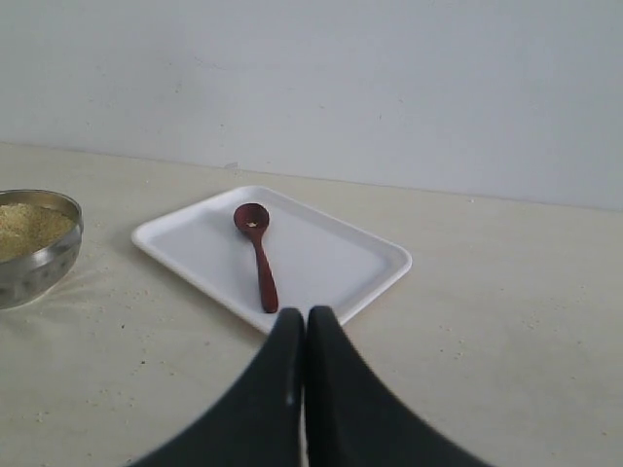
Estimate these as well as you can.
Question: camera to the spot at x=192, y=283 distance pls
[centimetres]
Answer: Estimated at 45.5 centimetres.

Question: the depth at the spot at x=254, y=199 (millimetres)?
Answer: Estimated at 625 millimetres.

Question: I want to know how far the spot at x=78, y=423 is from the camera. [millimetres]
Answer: 326 millimetres, roughly.

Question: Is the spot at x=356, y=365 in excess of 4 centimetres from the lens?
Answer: yes

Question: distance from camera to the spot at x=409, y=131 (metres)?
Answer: Roughly 0.641 metres.

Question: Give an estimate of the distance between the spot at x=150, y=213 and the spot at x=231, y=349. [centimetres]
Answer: roughly 25.6 centimetres

